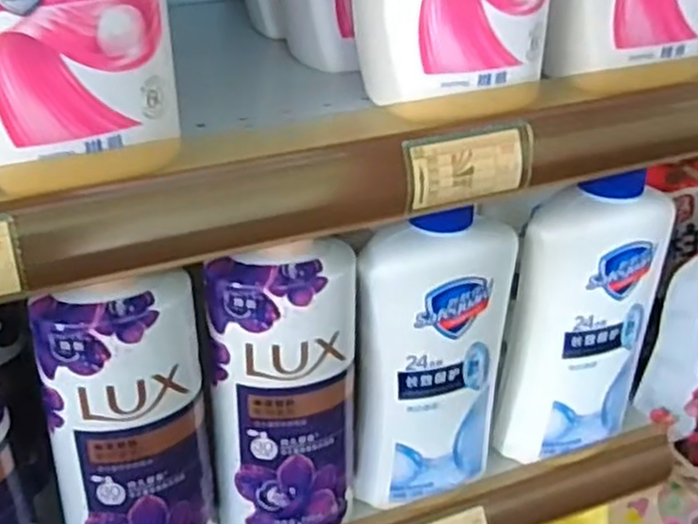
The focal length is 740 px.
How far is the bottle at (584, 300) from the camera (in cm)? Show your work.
Edges: (613, 174), (541, 459)
Real size ≈ 19.5 cm
Apparent size = √((613 − 541)² + (459 − 174)²) = 294 px
Depth = focal length × real size / apparent size = 740 × 19.5 / 294 = 49.1 cm
